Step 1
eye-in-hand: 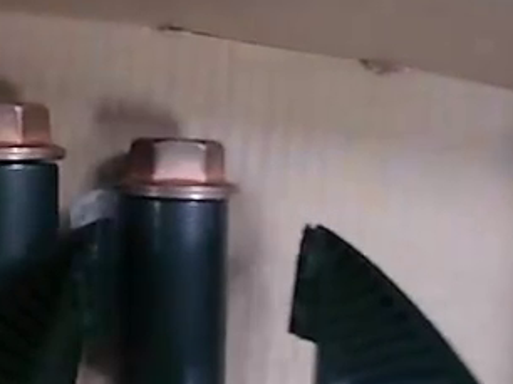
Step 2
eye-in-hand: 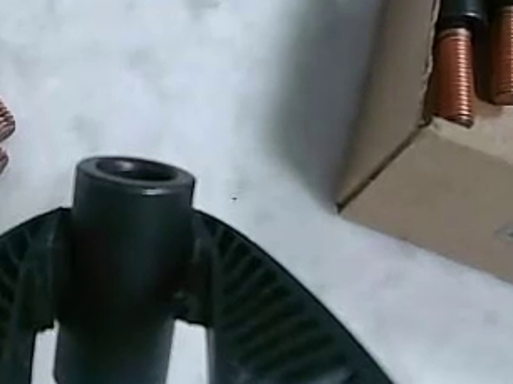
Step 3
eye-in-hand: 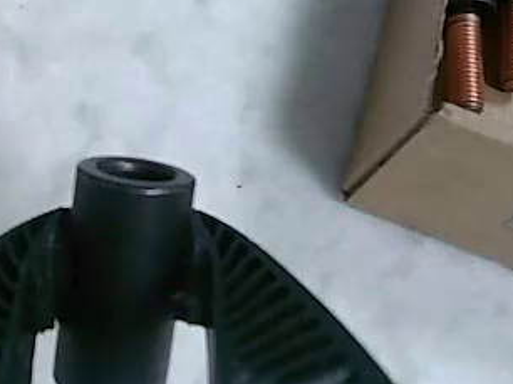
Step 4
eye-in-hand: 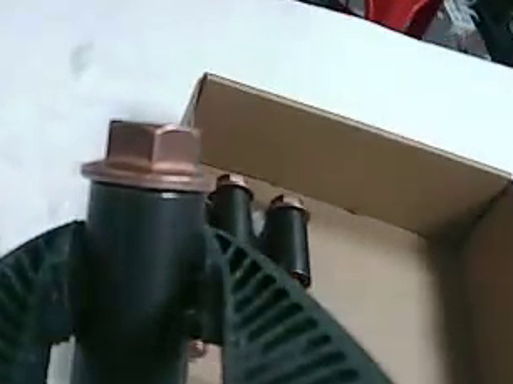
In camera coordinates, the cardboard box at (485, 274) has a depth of 0.365m.
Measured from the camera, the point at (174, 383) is 0.125m away.
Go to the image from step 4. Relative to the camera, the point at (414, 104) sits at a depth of 0.467m.
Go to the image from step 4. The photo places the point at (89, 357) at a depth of 0.123m.
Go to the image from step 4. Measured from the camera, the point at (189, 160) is 0.126m away.
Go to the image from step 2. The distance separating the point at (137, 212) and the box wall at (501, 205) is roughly 0.085m.
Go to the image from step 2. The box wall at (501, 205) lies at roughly 0.168m from the camera.
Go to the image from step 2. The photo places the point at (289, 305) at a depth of 0.110m.
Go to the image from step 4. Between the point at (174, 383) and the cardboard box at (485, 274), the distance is 0.265m.
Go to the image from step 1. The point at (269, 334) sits 0.145m from the camera.
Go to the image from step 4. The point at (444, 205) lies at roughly 0.379m from the camera.
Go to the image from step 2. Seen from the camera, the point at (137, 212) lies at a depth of 0.117m.
